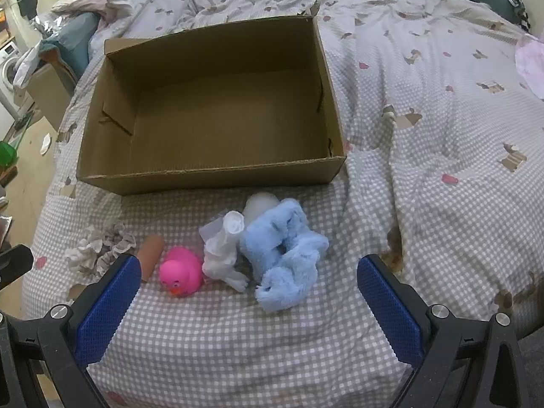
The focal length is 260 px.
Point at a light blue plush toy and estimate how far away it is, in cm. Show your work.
Position in the image: (284, 251)
Opposite edges: (254, 279), (314, 231)
Span in the image = √((314 - 254)² + (279 - 231)²) = 77 px
Actual span ≈ 6.6 cm
Depth = focal length × actual span / span in the image = 260 × 6.6 / 77 = 22.3 cm
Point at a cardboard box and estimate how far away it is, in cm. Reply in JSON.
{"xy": [227, 104], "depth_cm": 35.7}
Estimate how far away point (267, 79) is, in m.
0.359
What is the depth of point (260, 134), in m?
0.335
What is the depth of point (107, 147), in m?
0.307
